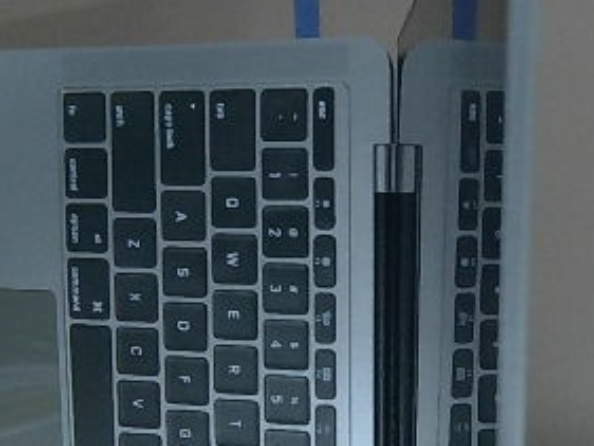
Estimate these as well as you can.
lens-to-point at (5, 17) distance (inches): 15.7
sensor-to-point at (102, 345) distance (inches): 14.9
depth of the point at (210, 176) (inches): 14.8
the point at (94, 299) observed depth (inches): 14.9
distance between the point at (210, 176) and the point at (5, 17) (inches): 3.9
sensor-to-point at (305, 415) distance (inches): 14.0
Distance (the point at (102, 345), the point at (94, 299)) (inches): 0.7
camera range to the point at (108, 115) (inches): 15.2
